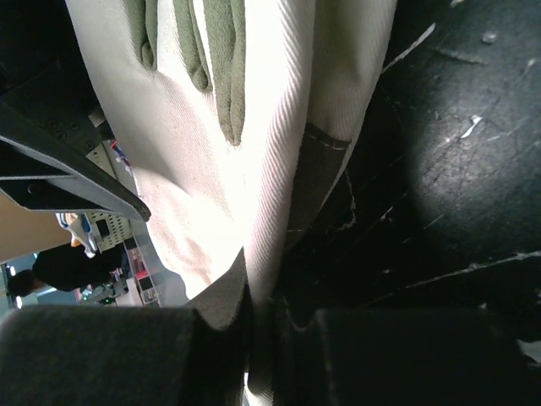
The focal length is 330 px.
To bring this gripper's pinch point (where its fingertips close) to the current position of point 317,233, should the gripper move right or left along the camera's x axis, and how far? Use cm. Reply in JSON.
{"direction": "right", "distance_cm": 1.9}

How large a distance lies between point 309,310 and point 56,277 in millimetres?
2821

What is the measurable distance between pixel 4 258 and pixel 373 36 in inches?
61.54

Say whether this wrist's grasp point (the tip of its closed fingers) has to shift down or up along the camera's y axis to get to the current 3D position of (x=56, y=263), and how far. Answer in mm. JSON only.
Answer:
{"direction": "down", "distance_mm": 393}

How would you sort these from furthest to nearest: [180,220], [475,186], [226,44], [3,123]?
1. [180,220]
2. [3,123]
3. [226,44]
4. [475,186]

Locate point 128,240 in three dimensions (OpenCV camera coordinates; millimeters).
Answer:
(-355, 85, 824)

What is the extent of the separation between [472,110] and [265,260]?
0.196 ft

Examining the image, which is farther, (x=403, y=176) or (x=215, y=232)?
(x=215, y=232)

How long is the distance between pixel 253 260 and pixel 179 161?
0.265 ft

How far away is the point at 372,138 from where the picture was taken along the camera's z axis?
0.086 m

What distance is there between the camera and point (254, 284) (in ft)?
0.303

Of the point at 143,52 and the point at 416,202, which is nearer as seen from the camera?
the point at 416,202

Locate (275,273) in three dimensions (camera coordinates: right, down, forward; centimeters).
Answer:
(0.1, 1.9, 9.5)

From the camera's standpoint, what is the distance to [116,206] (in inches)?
6.00

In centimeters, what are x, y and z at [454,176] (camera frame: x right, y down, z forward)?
(3.9, -0.6, 7.0)

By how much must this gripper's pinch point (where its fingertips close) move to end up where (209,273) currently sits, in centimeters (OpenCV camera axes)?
(-3.5, 2.1, 5.0)

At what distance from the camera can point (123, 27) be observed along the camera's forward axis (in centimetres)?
13.5

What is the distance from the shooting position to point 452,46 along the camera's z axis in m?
0.062

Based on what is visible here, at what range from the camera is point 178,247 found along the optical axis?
205 mm

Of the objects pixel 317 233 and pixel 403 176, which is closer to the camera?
pixel 403 176

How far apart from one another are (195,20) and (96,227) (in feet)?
2.415

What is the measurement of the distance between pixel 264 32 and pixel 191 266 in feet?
0.539

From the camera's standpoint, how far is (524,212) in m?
0.060

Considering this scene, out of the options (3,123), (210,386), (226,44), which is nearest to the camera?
(210,386)

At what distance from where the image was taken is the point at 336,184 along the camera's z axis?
0.104 m

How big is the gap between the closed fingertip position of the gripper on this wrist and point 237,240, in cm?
1.4

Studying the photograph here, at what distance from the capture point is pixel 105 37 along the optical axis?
143mm
